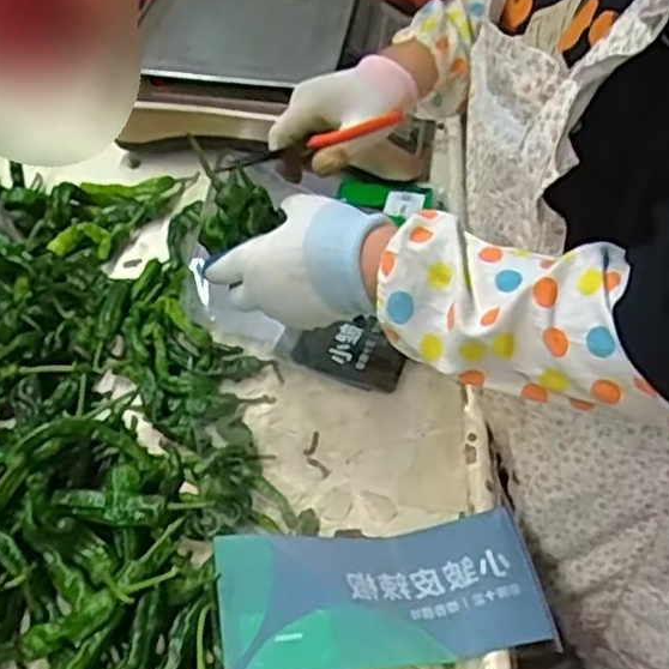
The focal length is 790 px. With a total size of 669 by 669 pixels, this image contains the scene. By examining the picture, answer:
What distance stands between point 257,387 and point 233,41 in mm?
532

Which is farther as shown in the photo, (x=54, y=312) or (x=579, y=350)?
(x=54, y=312)

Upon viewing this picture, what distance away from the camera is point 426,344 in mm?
483

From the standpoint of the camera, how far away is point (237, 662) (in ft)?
1.659

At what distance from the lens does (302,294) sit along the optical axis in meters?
0.527

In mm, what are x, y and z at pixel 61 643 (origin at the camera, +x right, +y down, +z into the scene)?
(-177, 200, 507)

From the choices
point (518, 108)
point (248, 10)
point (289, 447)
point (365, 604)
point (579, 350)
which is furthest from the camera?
point (248, 10)

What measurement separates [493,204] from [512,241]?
0.097ft

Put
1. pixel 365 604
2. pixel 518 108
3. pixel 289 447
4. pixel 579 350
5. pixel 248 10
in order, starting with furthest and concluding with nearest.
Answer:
pixel 248 10
pixel 289 447
pixel 365 604
pixel 518 108
pixel 579 350

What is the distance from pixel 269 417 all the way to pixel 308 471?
62mm

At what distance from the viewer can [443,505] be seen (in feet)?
2.059

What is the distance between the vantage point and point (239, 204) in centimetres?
53.8

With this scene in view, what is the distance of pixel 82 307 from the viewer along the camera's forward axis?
73.0cm

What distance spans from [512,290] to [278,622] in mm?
268

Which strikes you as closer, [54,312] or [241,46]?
[54,312]

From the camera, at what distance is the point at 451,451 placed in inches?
25.86

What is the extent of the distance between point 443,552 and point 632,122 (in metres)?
0.331

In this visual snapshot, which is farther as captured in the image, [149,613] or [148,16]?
[148,16]

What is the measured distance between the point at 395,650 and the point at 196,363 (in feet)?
0.959

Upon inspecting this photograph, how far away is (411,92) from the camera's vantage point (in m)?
0.643

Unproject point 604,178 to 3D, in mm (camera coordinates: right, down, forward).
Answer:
(147, -85, 434)

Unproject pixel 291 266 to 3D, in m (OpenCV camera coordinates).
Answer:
(-0.028, -0.045, 0.519)

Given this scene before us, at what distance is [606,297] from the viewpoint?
42.4 cm
